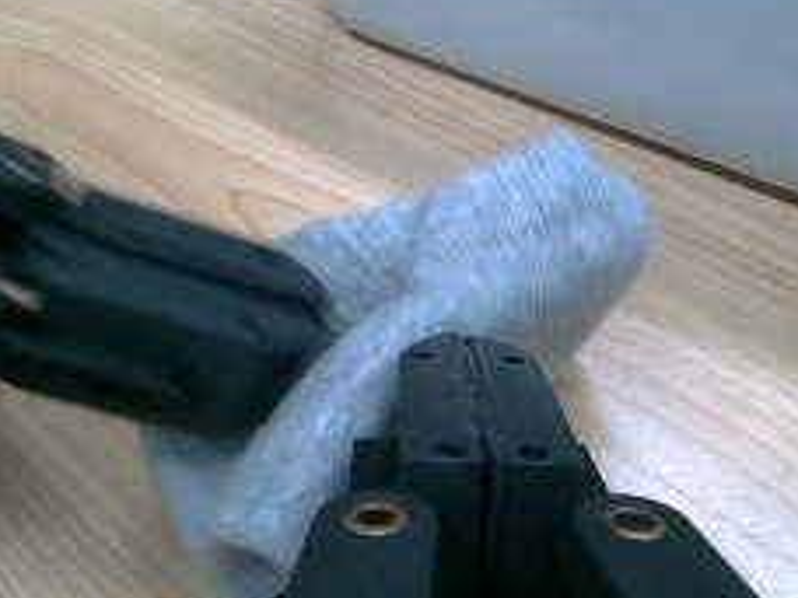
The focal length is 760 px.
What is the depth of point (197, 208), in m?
0.193
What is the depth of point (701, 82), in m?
0.161
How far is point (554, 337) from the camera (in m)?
0.103
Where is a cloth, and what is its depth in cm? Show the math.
Position in the image: (498, 260)
Edge pixels: (169, 502), (598, 166)
Apparent span = sqrt((598 - 169)**2 + (502 - 166)**2) = 545 px
Actual span ~ 7.4 cm
Distance from the camera = focal length * actual span / apparent span = 760 * 7.4 / 545 = 10.3 cm
